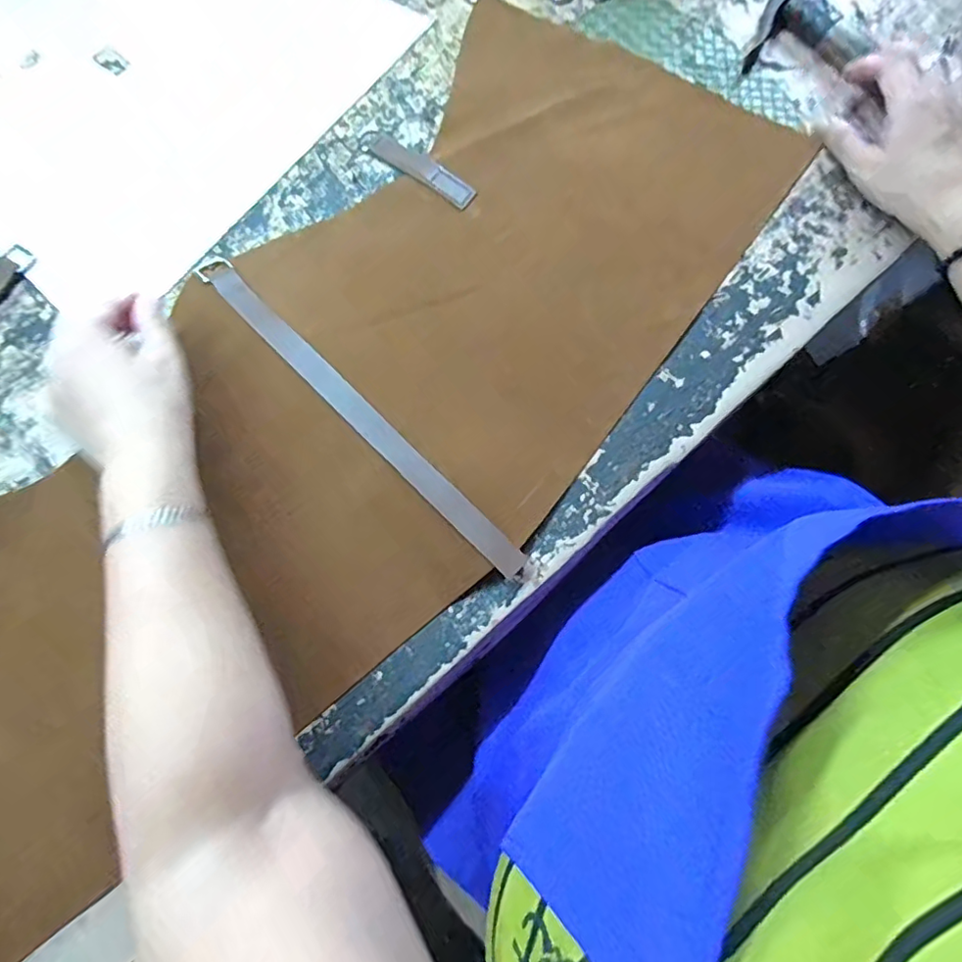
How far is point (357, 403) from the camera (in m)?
0.383
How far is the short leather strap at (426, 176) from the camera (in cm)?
43.9
